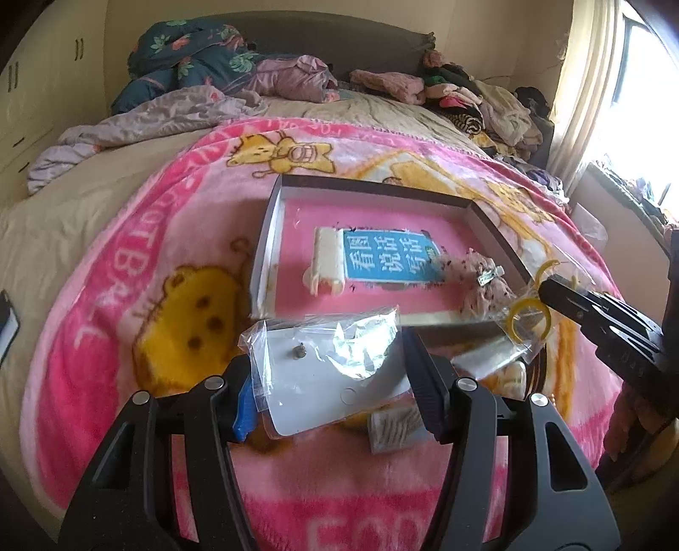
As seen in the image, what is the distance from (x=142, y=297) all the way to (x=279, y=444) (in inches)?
7.46

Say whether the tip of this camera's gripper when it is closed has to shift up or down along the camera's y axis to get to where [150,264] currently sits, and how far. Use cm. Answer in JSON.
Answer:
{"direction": "up", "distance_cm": 4.1}

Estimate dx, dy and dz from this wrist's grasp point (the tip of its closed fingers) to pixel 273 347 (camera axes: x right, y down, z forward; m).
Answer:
(-0.026, -0.004, -0.032)

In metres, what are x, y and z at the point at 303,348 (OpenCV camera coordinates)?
(-0.014, 0.031, 0.101)

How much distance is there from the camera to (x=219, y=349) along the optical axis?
183mm

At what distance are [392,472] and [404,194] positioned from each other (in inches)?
13.41

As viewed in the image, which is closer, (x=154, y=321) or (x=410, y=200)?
(x=154, y=321)

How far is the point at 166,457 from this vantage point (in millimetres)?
49

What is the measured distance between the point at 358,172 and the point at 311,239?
0.702 feet

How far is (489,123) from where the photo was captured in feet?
4.38

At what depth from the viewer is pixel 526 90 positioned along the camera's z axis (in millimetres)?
1311

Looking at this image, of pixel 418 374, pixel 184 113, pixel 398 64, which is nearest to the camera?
pixel 418 374

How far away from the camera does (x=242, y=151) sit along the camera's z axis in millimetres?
454

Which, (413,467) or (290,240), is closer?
(413,467)

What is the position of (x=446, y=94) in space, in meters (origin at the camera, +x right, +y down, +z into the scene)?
(0.673, -1.105, 1.268)

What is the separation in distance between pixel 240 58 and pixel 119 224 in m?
1.05

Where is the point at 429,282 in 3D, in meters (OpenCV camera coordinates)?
(0.099, 0.012, 0.273)

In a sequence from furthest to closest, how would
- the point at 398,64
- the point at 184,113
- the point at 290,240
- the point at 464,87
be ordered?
the point at 398,64, the point at 464,87, the point at 184,113, the point at 290,240

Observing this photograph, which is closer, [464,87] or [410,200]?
[410,200]

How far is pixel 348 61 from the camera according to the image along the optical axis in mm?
1442

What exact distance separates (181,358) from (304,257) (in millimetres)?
158

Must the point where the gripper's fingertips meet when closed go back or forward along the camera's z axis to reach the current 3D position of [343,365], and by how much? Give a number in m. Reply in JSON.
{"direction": "back", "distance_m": 0.030}

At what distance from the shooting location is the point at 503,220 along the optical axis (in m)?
0.43

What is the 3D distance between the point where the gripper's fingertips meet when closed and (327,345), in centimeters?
2.8

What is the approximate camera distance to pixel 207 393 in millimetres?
67

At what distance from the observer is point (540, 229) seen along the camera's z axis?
1.486 ft
